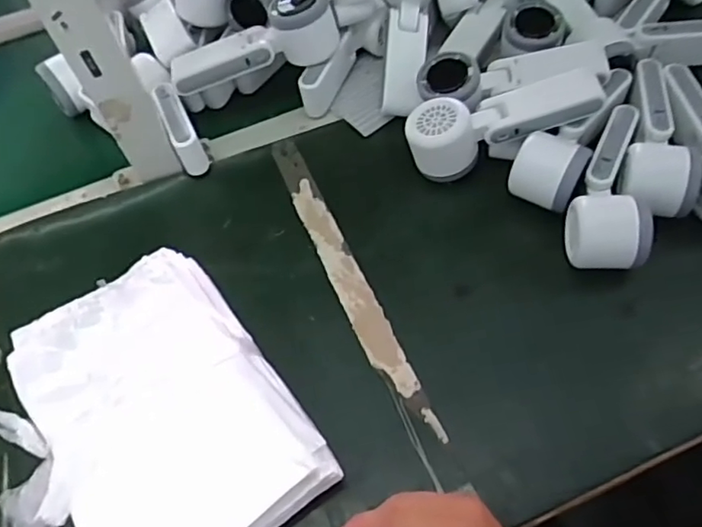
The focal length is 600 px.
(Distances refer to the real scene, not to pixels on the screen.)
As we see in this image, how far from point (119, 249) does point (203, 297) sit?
0.397ft

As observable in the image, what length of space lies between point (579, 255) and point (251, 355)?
263mm

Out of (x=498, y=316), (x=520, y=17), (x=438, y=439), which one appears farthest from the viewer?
(x=520, y=17)

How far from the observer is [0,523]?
0.417 meters

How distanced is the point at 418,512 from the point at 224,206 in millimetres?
329

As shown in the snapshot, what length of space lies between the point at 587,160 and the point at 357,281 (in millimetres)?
214

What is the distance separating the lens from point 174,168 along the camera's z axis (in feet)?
1.865

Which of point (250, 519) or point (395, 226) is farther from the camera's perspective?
point (395, 226)

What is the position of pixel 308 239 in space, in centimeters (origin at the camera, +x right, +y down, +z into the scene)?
(-3.7, -2.1, 52.6)

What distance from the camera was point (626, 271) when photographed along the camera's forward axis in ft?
1.533

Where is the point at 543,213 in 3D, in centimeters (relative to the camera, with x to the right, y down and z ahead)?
(16.4, -4.3, 50.2)

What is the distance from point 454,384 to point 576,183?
0.188 m

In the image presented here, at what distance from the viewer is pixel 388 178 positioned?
1.817 feet

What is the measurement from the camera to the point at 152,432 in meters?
0.401

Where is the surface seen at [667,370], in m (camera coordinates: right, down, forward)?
(0.242, 0.082, 0.447)

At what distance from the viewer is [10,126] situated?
71.72 inches

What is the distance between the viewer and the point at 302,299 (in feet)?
1.637

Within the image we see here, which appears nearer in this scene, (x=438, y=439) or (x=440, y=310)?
(x=438, y=439)

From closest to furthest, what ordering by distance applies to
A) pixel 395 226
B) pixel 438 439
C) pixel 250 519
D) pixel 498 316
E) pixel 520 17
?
pixel 250 519 < pixel 438 439 < pixel 498 316 < pixel 395 226 < pixel 520 17

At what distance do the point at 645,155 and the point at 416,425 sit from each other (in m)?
0.278

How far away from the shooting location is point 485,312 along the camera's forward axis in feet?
1.548

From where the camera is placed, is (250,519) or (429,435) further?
(429,435)

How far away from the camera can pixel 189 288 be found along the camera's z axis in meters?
0.466
